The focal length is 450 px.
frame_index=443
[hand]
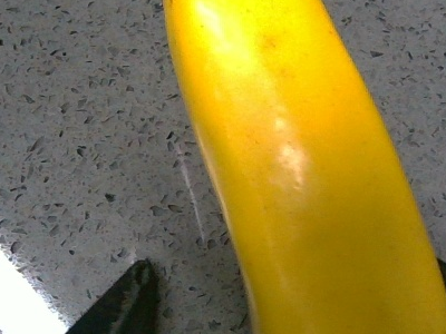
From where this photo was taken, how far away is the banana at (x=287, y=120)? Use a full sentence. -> The camera sees the banana at (x=287, y=120) at a depth of 7.6 centimetres.
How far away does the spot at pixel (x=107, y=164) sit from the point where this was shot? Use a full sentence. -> From the viewpoint of this photo, the spot at pixel (x=107, y=164) is 11.3 centimetres away.
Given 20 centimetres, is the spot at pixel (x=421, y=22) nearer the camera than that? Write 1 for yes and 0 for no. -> 1
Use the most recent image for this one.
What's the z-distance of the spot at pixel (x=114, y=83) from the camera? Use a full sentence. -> Relative to the camera, the spot at pixel (x=114, y=83) sits at a depth of 11.9 centimetres.
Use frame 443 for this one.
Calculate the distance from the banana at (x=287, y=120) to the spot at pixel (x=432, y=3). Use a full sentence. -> The spot at pixel (x=432, y=3) lies at a distance from the banana at (x=287, y=120) of about 9.7 centimetres.
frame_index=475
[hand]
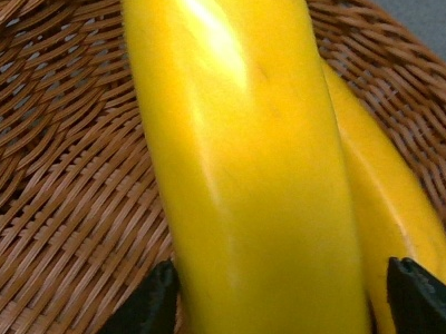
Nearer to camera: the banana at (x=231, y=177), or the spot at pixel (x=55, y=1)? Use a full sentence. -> The nearer to the camera, of the banana at (x=231, y=177) and the spot at pixel (x=55, y=1), is the banana at (x=231, y=177).
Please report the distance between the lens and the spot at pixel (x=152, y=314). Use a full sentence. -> The camera is separated from the spot at pixel (x=152, y=314) by 8.0 centimetres.
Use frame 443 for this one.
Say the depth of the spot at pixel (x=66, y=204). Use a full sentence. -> The estimated depth of the spot at pixel (x=66, y=204) from the camera is 10.9 centimetres.
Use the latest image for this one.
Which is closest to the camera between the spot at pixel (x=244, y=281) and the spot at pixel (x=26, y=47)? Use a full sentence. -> The spot at pixel (x=244, y=281) and the spot at pixel (x=26, y=47) differ in depth, and the closer of them is the spot at pixel (x=244, y=281).
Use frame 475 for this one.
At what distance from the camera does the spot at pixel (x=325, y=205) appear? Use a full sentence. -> Looking through the camera, the spot at pixel (x=325, y=205) is about 8.7 centimetres away.
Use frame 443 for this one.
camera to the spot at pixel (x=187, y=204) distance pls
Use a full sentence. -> Looking through the camera, the spot at pixel (x=187, y=204) is about 11.3 centimetres away.
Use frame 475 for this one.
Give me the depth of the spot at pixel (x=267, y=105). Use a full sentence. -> By my estimate, the spot at pixel (x=267, y=105) is 8.5 centimetres from the camera.
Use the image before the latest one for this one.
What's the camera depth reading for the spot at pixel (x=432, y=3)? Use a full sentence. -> By my estimate, the spot at pixel (x=432, y=3) is 14.1 centimetres from the camera.
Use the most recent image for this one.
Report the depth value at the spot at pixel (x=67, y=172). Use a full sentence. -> The camera depth at the spot at pixel (x=67, y=172) is 18.1 centimetres.
